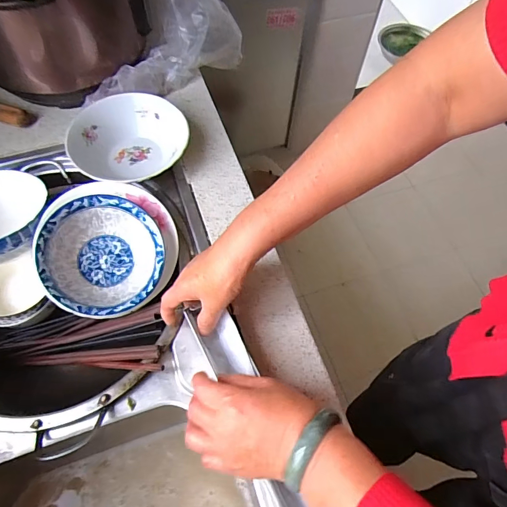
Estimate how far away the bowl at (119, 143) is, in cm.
56.4
